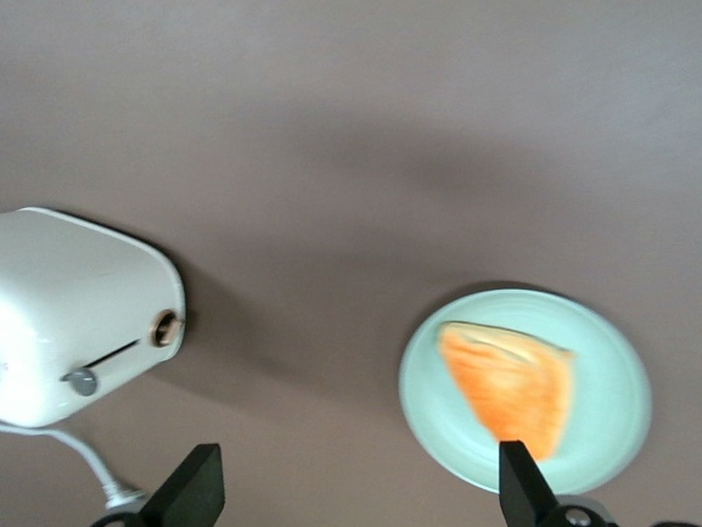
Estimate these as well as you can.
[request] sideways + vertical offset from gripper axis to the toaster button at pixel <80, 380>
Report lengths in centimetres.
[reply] 23.8 left and 5.4 down
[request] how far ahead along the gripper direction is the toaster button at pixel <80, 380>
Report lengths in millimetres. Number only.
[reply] 204
